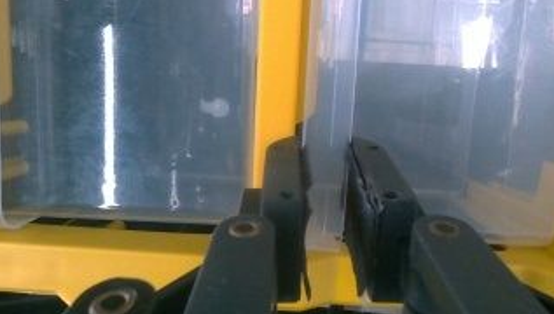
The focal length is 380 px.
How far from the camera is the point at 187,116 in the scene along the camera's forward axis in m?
0.099

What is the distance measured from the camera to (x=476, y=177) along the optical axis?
0.099 m

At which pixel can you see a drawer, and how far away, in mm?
(441, 84), 97 mm

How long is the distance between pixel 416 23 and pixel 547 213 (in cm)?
6.0

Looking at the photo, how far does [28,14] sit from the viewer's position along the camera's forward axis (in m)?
0.097

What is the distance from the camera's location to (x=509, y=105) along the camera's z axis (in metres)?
0.095

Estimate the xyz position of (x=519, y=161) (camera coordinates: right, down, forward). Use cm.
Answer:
(6.3, 0.1, 9.6)

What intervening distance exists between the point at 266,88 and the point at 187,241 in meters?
0.044

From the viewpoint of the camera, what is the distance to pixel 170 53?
98 millimetres

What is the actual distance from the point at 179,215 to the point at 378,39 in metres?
0.069

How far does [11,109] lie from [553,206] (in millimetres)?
141

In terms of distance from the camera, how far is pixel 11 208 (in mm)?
99

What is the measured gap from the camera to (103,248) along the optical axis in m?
0.095

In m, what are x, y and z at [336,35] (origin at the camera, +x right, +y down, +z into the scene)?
(0.014, -0.028, 0.086)

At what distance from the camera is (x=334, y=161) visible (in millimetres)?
89
